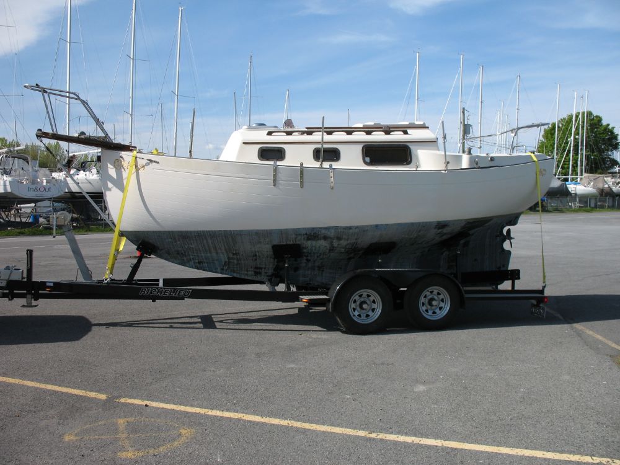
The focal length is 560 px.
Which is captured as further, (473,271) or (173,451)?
(473,271)

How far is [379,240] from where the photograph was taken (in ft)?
26.4

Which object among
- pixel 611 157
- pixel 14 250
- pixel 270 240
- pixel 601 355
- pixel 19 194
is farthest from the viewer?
pixel 611 157

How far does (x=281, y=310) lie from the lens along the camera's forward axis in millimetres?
9164

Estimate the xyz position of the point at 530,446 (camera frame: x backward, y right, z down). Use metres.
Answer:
(-4.17, 1.65, 1.60)

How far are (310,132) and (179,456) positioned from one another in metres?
5.41

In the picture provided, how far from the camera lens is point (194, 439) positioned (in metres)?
4.24

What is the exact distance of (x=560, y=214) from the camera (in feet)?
157

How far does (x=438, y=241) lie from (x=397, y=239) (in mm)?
751

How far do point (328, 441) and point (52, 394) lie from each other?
2.68 metres

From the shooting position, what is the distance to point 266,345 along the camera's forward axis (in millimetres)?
6945

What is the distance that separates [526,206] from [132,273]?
608 cm

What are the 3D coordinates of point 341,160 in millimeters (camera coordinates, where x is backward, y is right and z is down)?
(-8062, 464, -1049)

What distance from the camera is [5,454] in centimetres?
396

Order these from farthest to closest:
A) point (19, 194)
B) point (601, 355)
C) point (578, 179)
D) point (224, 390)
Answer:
point (578, 179) > point (19, 194) > point (601, 355) > point (224, 390)

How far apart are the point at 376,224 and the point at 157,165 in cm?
312

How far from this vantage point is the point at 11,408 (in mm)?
4781

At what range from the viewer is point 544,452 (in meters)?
4.07

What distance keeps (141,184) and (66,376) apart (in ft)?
9.43

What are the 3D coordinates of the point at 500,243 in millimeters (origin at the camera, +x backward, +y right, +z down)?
(-8977, 3082, 185)

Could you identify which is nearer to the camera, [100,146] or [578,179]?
[100,146]

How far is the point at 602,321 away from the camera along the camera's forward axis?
27.5 feet

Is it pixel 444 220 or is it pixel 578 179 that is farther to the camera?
pixel 578 179
